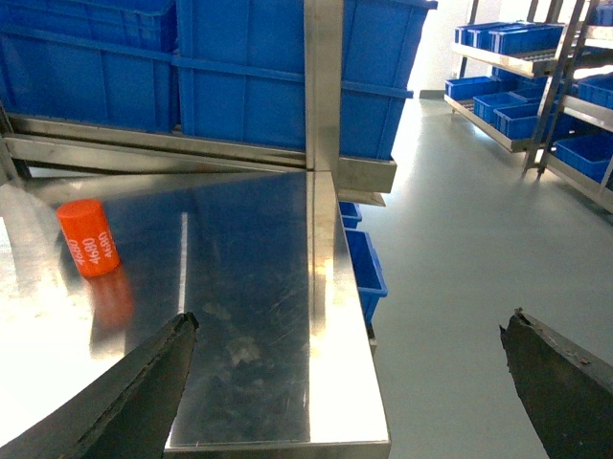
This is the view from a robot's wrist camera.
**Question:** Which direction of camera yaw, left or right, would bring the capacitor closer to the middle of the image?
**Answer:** left

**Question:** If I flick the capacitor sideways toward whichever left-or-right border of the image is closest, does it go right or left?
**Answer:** left

